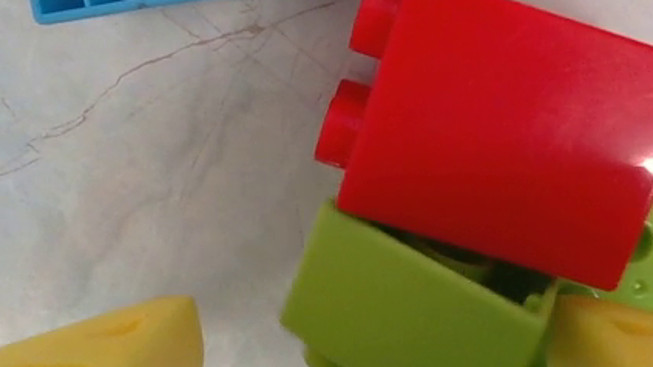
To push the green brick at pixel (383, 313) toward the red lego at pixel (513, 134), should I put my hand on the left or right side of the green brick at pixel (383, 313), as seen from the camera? Left.
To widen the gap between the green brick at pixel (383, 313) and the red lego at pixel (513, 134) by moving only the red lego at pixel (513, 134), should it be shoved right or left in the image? Right.
